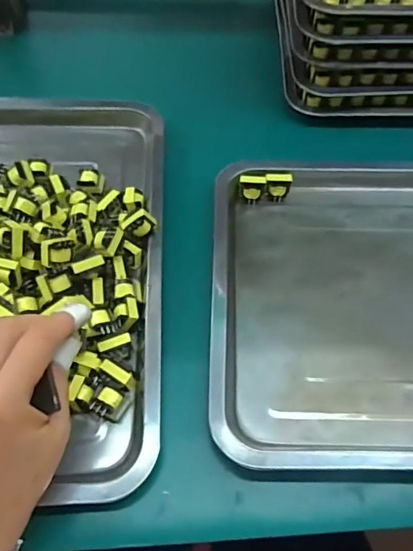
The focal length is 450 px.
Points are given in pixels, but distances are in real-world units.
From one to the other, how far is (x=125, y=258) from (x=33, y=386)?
0.528ft

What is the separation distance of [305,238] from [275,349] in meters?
0.119

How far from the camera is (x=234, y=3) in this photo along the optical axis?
25.24 inches

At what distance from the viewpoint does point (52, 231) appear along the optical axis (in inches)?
14.11

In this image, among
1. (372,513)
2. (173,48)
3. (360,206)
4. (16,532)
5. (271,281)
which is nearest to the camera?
(16,532)

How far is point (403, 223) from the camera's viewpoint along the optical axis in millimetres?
430

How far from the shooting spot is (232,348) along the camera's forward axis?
353 millimetres

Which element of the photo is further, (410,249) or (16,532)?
(410,249)

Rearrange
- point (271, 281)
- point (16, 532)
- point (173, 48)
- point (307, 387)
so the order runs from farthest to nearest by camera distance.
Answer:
point (173, 48) → point (271, 281) → point (307, 387) → point (16, 532)

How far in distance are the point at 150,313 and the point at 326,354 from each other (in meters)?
0.144

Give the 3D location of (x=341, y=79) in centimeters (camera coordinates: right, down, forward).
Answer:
(14.6, -21.2, 49.2)

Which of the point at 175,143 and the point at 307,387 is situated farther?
the point at 175,143

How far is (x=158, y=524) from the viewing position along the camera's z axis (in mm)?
292

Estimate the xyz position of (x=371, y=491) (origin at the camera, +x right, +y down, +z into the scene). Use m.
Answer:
(0.113, 0.147, 0.298)

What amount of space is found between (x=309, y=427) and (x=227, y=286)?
0.412 feet

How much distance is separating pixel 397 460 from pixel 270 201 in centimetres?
25.9

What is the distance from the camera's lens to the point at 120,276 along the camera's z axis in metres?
0.375

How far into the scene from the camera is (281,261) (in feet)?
1.338

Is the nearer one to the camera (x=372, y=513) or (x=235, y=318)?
(x=372, y=513)

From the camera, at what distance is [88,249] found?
37.3 cm

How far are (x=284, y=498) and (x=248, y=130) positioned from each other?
0.498 m

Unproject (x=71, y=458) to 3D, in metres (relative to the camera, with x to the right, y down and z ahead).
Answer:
(-0.094, 0.128, 0.311)

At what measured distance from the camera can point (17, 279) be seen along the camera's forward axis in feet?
1.161
